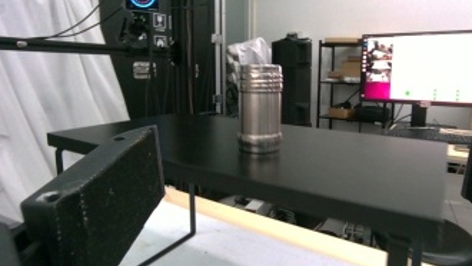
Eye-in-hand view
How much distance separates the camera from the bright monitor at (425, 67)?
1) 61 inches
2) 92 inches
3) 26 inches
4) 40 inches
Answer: 1
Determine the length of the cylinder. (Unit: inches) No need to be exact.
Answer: 3 inches
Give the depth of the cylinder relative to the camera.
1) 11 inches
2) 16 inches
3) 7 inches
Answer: 1
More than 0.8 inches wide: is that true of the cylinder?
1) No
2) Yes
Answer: 2
